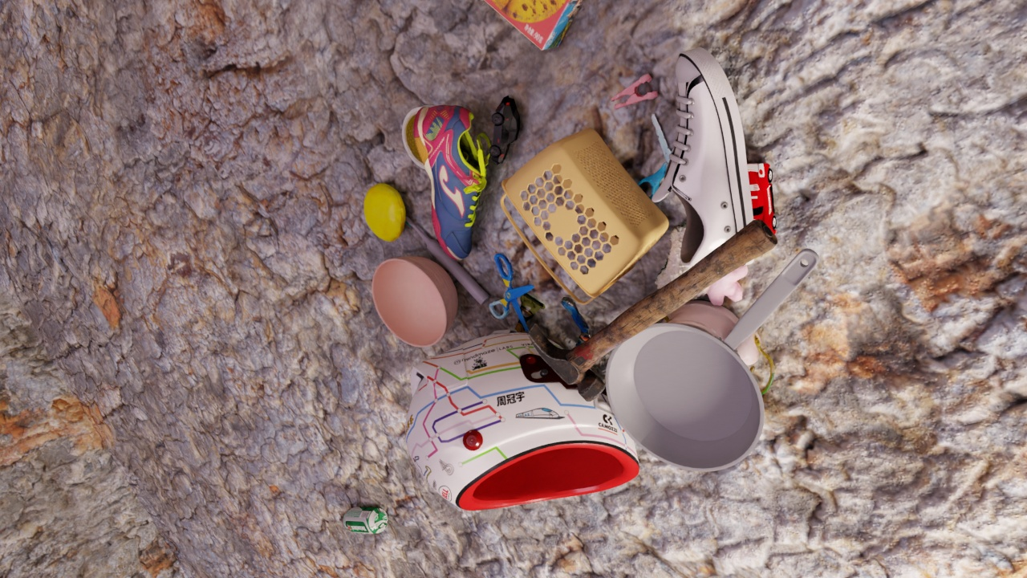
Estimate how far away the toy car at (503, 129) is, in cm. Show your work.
Edge pixels: (507, 95), (502, 162)
Physical size ≈ 9.0 cm
Size in pixels = √((507 − 502)² + (162 − 95)²) = 67 px
Focal length ≈ 740 px
Depth = focal length × physical size ÷ size in pixels = 740 × 9.0 ÷ 67 = 99.4 cm
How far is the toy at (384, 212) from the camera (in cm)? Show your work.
Edge pixels: (384, 183), (384, 240)
Physical size ≈ 9.1 cm
Size in pixels = 240 − 183 = 57 px
Depth = focal length × physical size ÷ size in pixels = 740 × 9.1 ÷ 57 = 118.1 cm
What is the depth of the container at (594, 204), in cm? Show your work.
Edge pixels: (535, 155), (629, 269)
Physical size ≈ 18.5 cm
Size in pixels = √((629 − 535)² + (269 − 155)²) = 148 px
Depth = focal length × physical size ÷ size in pixels = 740 × 18.5 ÷ 148 = 92.5 cm
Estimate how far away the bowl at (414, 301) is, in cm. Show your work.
Edge pixels: (415, 256), (415, 346)
Physical size ≈ 14.4 cm
Size in pixels = 346 − 256 = 90 px
Depth = focal length × physical size ÷ size in pixels = 740 × 14.4 ÷ 90 = 118.4 cm
